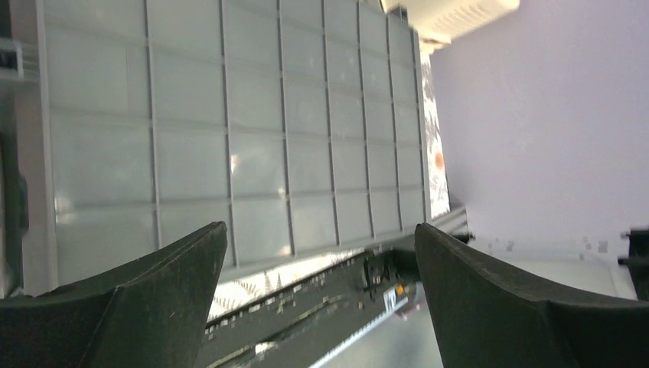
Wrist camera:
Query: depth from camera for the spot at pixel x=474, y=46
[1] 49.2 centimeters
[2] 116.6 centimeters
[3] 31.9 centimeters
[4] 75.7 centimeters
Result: 4
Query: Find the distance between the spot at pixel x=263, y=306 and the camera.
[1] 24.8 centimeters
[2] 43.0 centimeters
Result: 2
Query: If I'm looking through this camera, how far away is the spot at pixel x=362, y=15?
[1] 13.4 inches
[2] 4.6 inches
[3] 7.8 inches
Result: 1
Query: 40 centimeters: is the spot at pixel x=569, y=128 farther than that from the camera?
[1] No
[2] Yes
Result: 2
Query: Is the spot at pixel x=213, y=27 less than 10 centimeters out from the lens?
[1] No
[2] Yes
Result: 1
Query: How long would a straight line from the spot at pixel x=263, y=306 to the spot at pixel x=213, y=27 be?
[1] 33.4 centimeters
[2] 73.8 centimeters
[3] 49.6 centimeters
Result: 1
